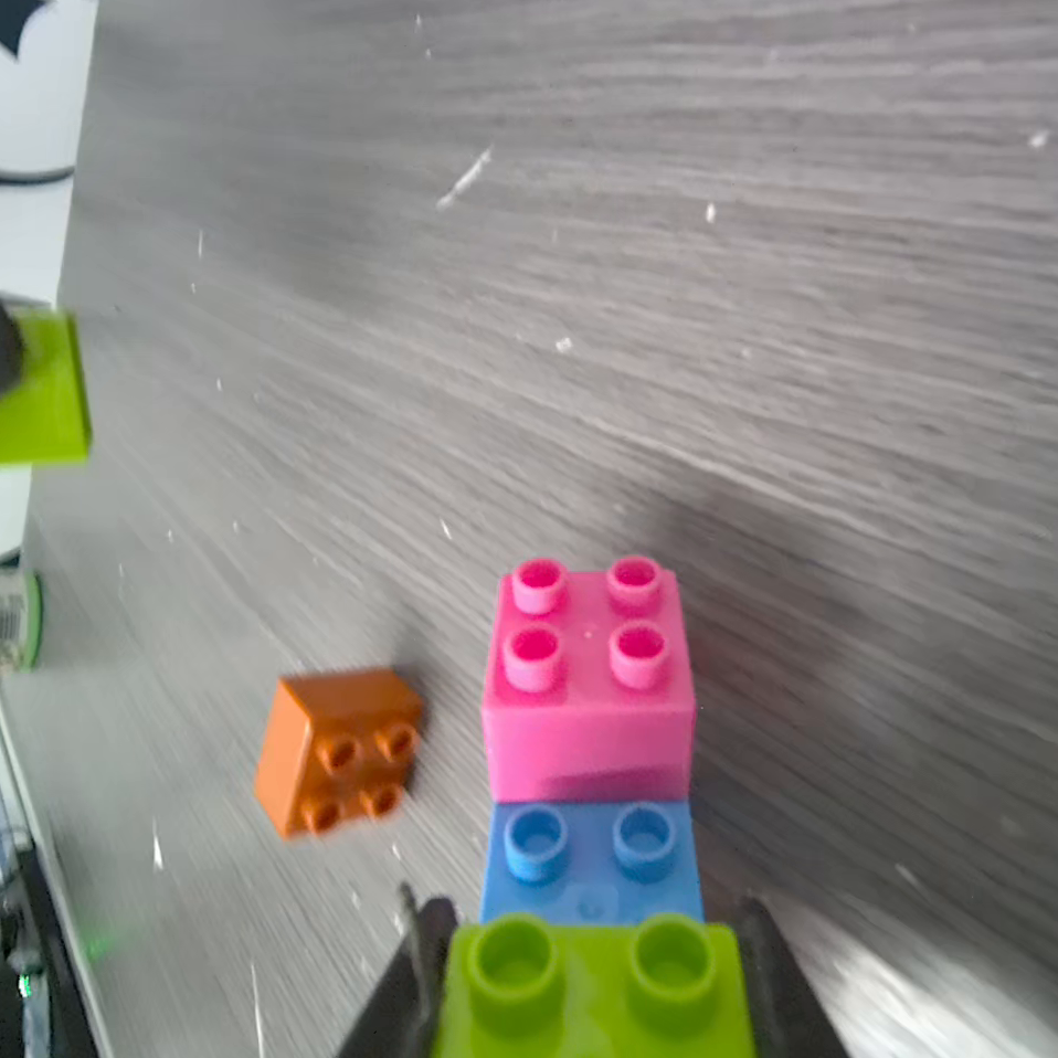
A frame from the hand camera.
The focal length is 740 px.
- I'm trying to figure out if the square orange plastic brick at [341, 733] or the longer blue brick at [577, 861] is closer to the camera. Which? Format: JSON
- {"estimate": "longer blue brick"}
- Before I do anything, I need to know how wide the square pink brick at [592, 706] is. In mm, please. Format: JSON
- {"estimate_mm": 30}
- For a two-finger grasp, how wide is the square orange plastic brick at [341, 733]? In mm, please. Format: JSON
- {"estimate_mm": 38}
